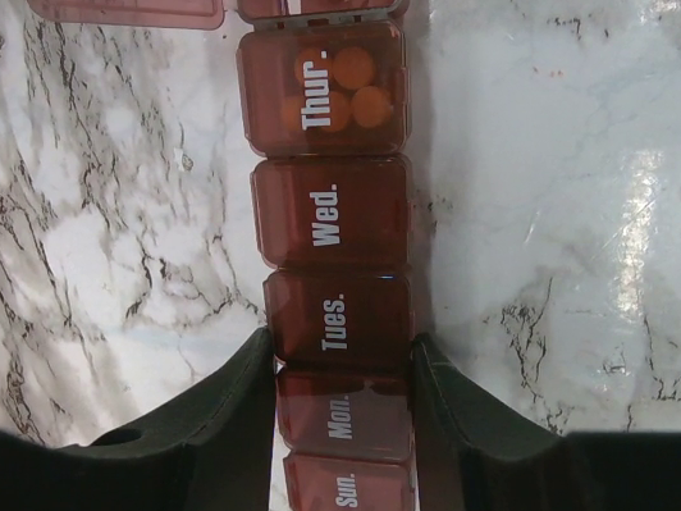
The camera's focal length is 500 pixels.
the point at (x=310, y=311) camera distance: 13 cm.
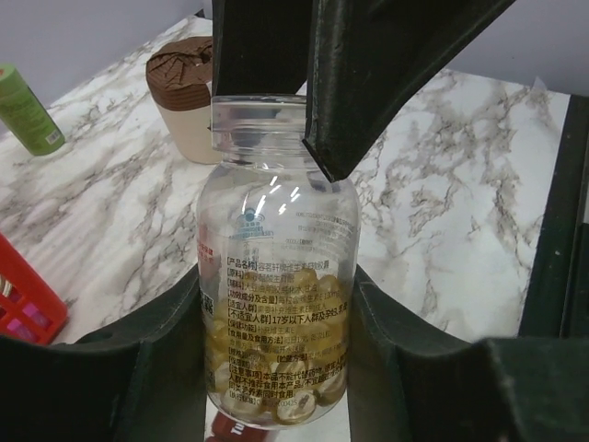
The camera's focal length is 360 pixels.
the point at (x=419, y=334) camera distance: 8 cm.
